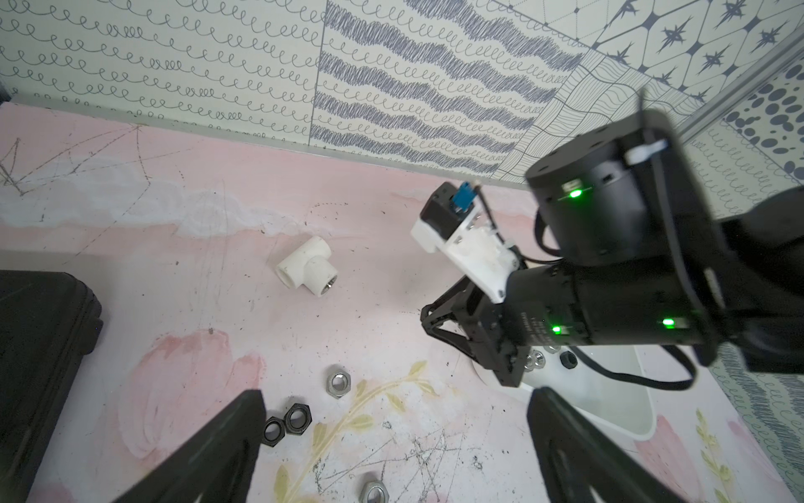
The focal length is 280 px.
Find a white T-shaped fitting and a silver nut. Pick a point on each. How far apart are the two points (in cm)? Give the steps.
White T-shaped fitting: pixel (305, 268), depth ≈ 32.9 cm
Silver nut: pixel (339, 381), depth ≈ 30.1 cm
Offset across the image ≈ 12.0 cm
Depth offset = 32.9 − 30.1 = 2.8 cm
Straight-line distance = √(offset across the image² + depth offset²) = √(12.0² + 2.8²) = 12.3 cm
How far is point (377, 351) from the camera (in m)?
0.333
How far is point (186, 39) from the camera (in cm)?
35.6
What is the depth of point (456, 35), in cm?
40.2
